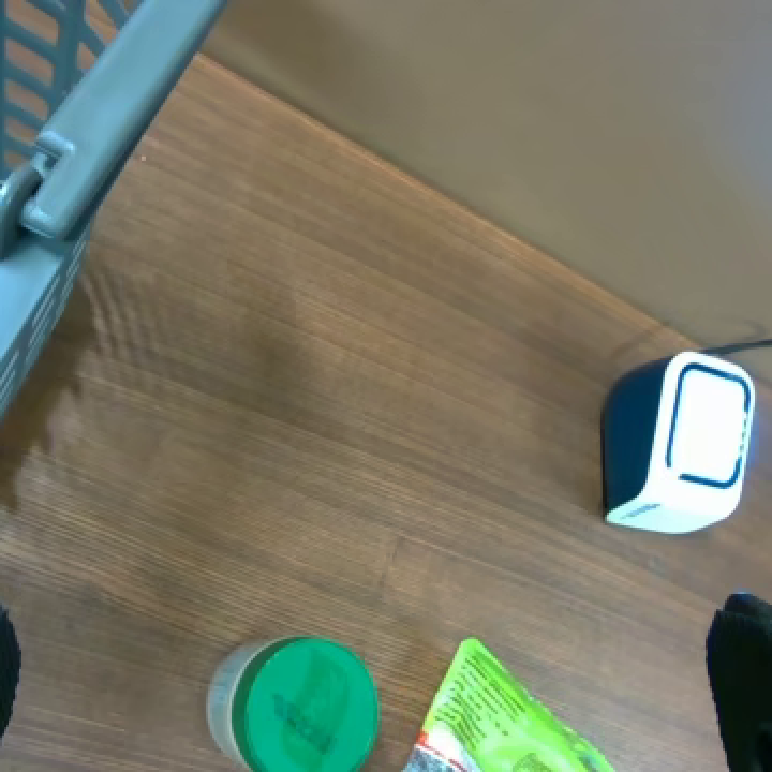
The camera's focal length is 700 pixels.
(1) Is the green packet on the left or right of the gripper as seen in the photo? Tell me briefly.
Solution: Right.
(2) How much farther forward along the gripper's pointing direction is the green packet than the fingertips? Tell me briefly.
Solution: 8.3 inches forward.
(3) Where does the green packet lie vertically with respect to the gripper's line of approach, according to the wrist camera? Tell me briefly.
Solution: 11.6 inches down relative to the gripper axis.
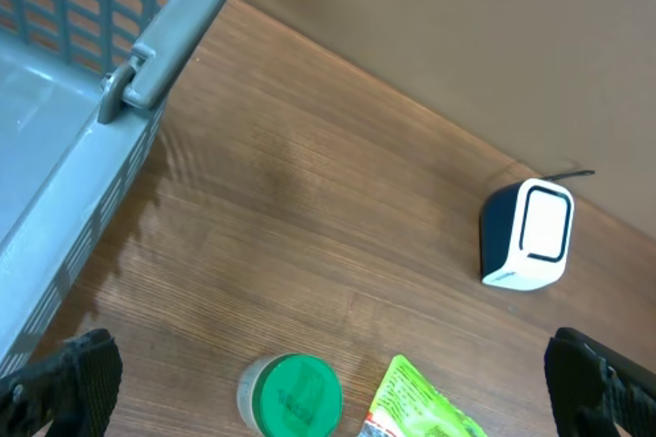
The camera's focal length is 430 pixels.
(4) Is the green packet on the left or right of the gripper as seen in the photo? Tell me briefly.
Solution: Right.
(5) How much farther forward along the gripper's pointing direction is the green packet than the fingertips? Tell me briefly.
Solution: 8.3 inches forward.
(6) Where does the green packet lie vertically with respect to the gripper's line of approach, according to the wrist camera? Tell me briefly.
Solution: 11.6 inches down relative to the gripper axis.
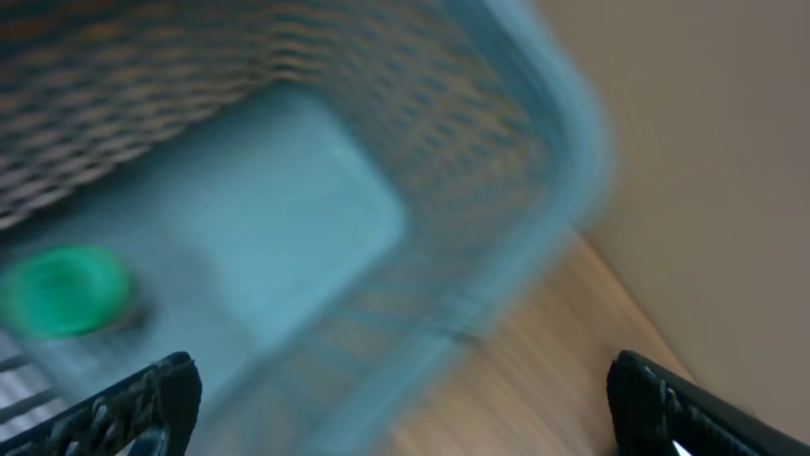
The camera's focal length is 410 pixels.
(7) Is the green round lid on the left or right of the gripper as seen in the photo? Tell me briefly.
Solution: Left.
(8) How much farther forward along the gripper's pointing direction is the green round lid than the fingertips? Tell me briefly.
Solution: 6.6 inches forward.
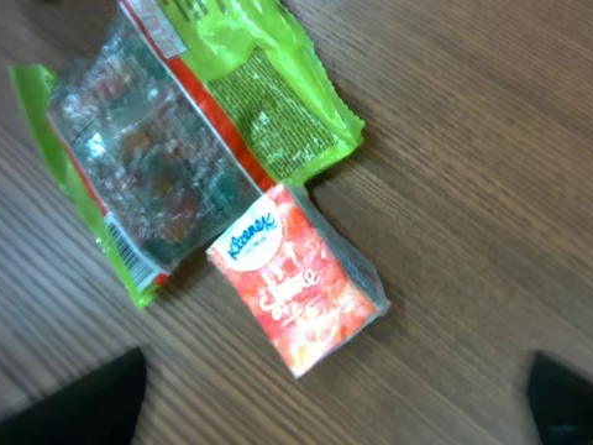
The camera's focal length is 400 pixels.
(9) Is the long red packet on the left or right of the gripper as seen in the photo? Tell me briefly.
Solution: Left.
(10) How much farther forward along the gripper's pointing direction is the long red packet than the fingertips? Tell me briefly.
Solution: 3.0 inches forward.
